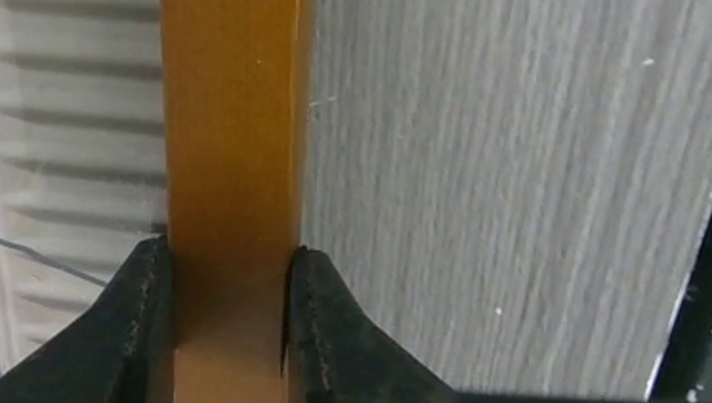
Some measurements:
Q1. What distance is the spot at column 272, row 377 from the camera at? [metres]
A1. I'd estimate 0.148 metres.

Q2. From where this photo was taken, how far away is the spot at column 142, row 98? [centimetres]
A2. The camera is 19.7 centimetres from the spot at column 142, row 98.

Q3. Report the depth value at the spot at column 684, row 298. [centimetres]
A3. The depth is 23.3 centimetres.

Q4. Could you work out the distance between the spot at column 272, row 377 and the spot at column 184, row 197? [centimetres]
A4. Somewhere around 3.9 centimetres.

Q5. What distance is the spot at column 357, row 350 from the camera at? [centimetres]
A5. The camera is 9.6 centimetres from the spot at column 357, row 350.

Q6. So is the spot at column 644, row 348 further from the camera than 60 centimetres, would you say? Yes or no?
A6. no

